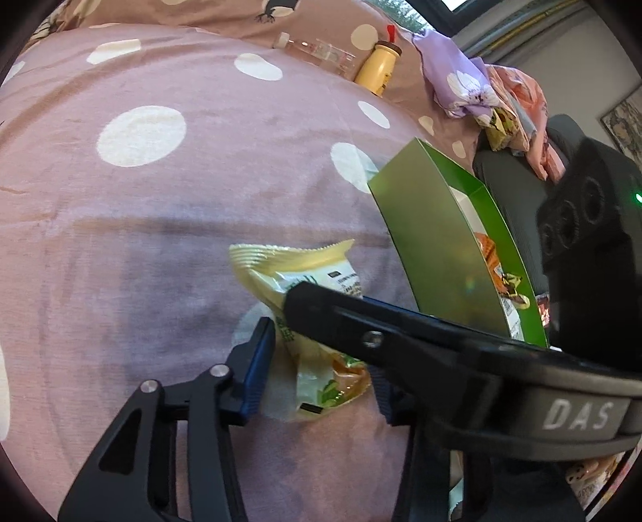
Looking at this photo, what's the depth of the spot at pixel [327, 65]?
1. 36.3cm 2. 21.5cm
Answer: 1.
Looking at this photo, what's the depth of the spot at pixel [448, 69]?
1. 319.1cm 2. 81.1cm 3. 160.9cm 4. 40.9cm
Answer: 4.
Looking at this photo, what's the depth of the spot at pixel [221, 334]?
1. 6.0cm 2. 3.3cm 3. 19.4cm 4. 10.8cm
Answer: 4.
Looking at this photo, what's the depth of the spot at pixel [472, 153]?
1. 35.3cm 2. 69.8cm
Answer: 2.
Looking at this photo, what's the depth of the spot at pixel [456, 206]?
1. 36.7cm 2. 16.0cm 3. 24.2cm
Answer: 2.
